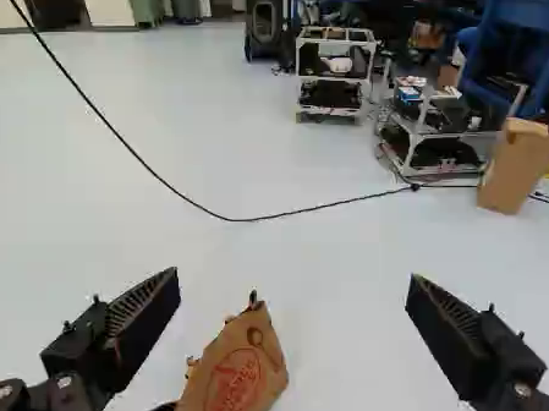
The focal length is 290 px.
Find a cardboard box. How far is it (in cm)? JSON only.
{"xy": [523, 151], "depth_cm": 147.6}
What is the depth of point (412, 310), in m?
0.17
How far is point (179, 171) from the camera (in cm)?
184.5
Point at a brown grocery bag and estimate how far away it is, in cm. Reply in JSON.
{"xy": [239, 377], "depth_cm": 76.0}
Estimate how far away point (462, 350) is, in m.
0.12
